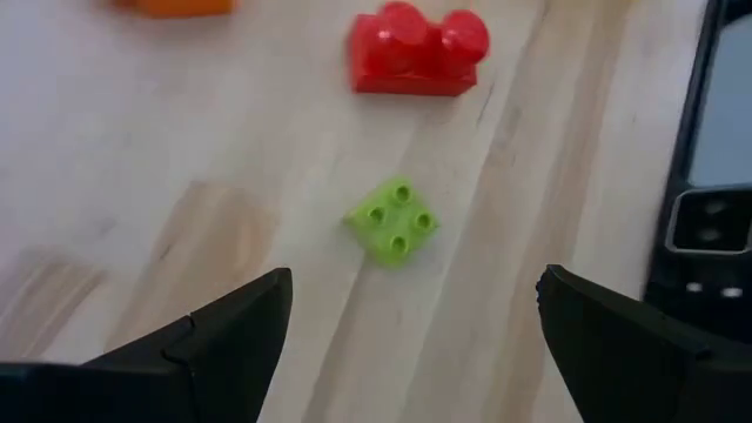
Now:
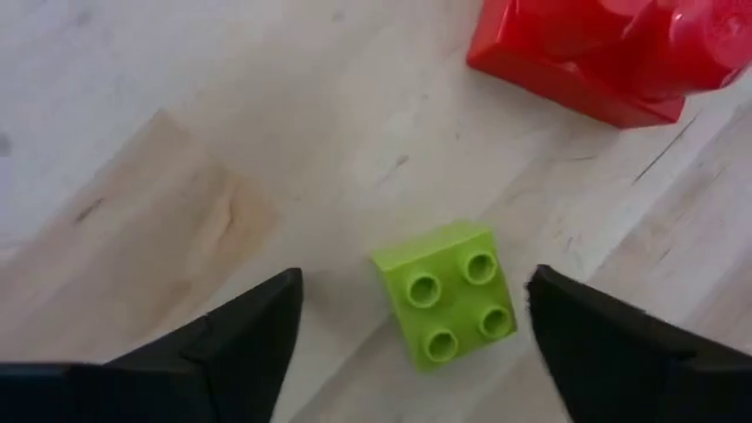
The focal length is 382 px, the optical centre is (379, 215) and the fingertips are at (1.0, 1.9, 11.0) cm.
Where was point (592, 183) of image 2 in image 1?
[453, 132]
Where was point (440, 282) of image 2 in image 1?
[384, 208]
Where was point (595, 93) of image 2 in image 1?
[429, 83]
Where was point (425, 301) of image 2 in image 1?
[380, 222]
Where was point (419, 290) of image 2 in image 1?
[375, 217]
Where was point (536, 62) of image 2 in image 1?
[389, 78]
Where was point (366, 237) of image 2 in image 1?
[334, 207]
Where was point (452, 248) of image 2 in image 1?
[384, 190]
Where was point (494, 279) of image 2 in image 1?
[413, 198]
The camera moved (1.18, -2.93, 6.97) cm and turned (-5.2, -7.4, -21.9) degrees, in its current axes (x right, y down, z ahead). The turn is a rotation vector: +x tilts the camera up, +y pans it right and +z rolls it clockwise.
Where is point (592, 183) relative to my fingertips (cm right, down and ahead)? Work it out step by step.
Match in image 1: (453, 132)
Lens distortion: small
Without the rotation = (453, 132) rotated by (5.2, 7.4, 21.9) degrees = (541, 137)
Disparity in x = 541 - 592 = -51 px
Pixels from centre = 541 - 379 = 162 px
Depth = (focal length * move right - pixels from centre * move ahead) / disparity = (382 * 1.18 - 162 * 6.97) / (-51) = (450.76 - 1129.14) / (-51) = -678.38 / (-51) = 13.3 cm
Right of the camera = (x - centre x) * depth / focal length = (592 - 379) * 13.3 / 382 = 7.4 cm
Down from the camera = (y - centre y) * depth / focal length = (183 - 215) * 13.3 / 382 = -1.1 cm
From the fingertips = (right, down, depth) - fingertips = (7.4, -1.1, 13.3) - (1.0, 1.9, 11.0) = (6.4, -3.0, 2.3) cm
Between the fingers? no
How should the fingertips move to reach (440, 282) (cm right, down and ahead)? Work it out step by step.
Match in image 1: (384, 208)
Lens distortion: small
Without the rotation = (384, 208) rotated by (5.2, 7.4, 21.9) degrees = (442, 186)
Disparity in y = 186 - 282 = -96 px
Pixels from centre = 186 - 215 = -29 px
Depth = (focal length * move down - pixels from centre * move ahead) / disparity = (382 * (-2.93) - (-29) * 6.97) / (-96) = (-1119.26 - (-202.13)) / (-96) = -917.13 / (-96) = 9.6 cm
Right of the camera = (x - centre x) * depth / focal length = (440 - 379) * 9.6 / 382 = 1.5 cm
Down from the camera = (y - centre y) * depth / focal length = (282 - 215) * 9.6 / 382 = 1.7 cm
From the fingertips = (right, down, depth) - fingertips = (1.5, 1.7, 9.6) - (1.0, 1.9, 11.0) = (0.5, -0.2, -1.4) cm
Between the fingers? yes
